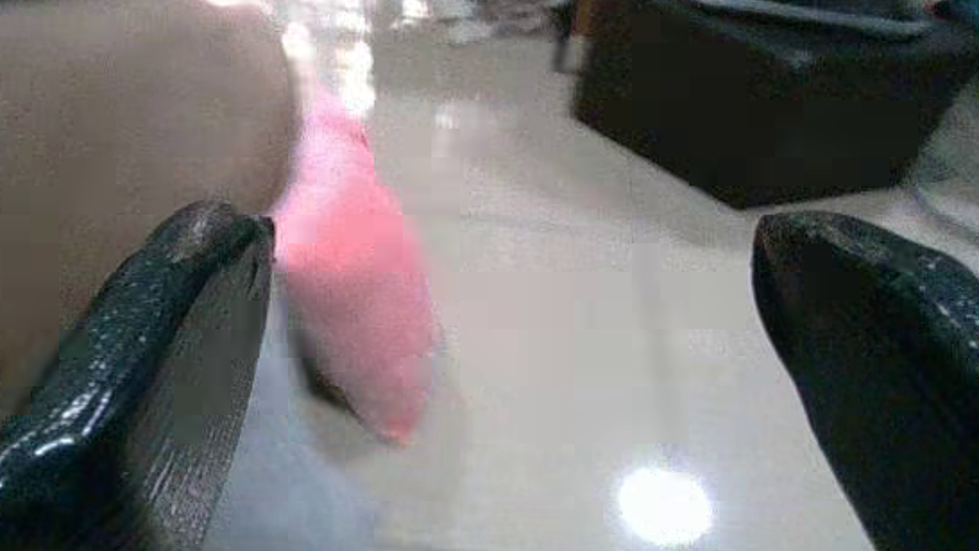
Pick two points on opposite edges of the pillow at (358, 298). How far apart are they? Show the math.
Actual size ≈ 40.1 cm
Edge pixels: (308, 100), (395, 440)
Apparent size = √((395 − 308)² + (440 − 100)²) = 351 px
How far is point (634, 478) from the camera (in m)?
0.86
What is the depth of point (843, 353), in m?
0.08
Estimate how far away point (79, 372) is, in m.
0.06
